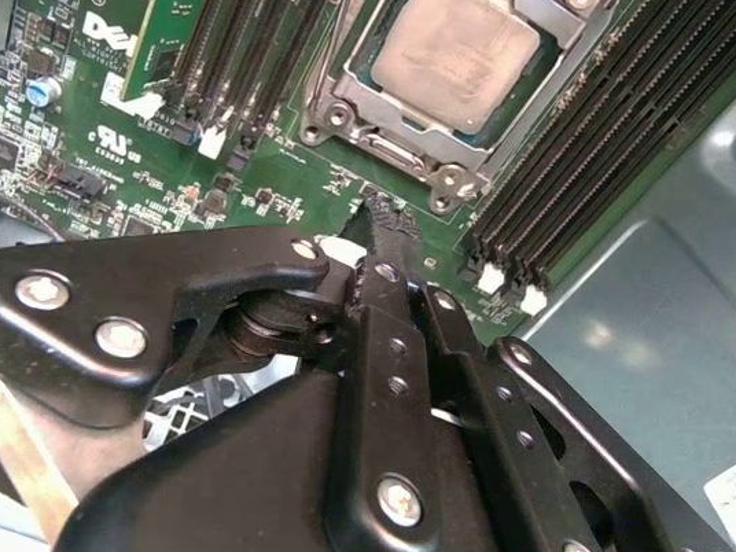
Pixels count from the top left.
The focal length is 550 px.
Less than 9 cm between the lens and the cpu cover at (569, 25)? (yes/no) No
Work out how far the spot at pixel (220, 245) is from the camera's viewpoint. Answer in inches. 3.9 in
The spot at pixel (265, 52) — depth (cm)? 17.8 cm
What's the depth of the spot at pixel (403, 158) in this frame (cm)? 19.5 cm
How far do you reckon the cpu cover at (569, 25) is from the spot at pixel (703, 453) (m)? 0.128 m
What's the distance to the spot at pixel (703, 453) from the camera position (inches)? 5.7 in
